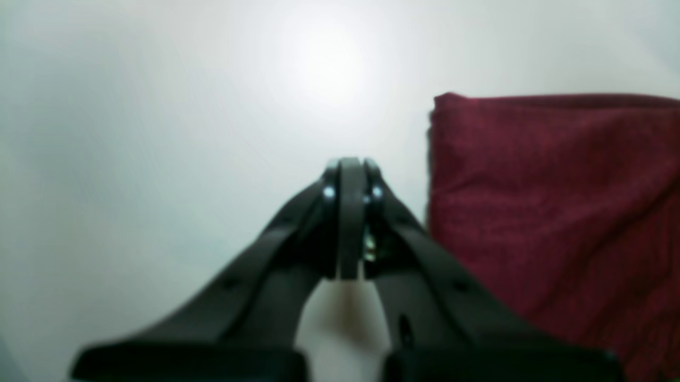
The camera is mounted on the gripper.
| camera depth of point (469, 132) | 0.158 metres |
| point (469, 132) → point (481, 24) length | 0.068 metres |
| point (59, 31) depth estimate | 0.172 metres |
